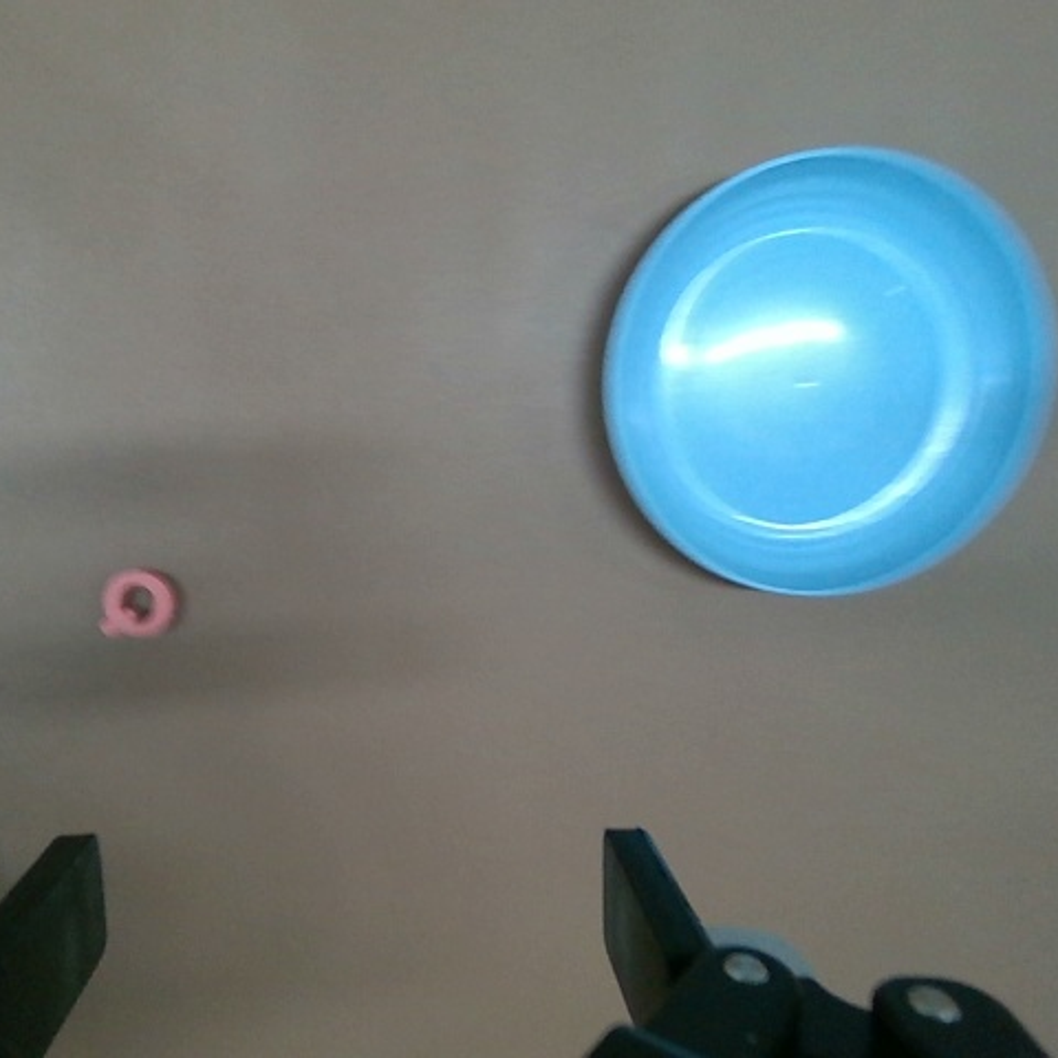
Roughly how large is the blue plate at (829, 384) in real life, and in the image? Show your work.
Actual span ≈ 20.2 cm
Opposite edges: (605, 371), (1054, 371)
Apparent span = 1054 - 605 = 449 px
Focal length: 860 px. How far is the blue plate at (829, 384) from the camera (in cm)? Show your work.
Depth = focal length × actual span / apparent span = 860 × 20.2 / 449 = 38.7 cm
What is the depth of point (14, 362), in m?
0.400
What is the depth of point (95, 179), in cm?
38.8
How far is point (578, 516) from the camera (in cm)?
41.1
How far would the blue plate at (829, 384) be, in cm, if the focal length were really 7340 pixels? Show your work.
Depth = focal length × actual span / apparent span = 7340 × 20.2 / 449 = 330.2 cm
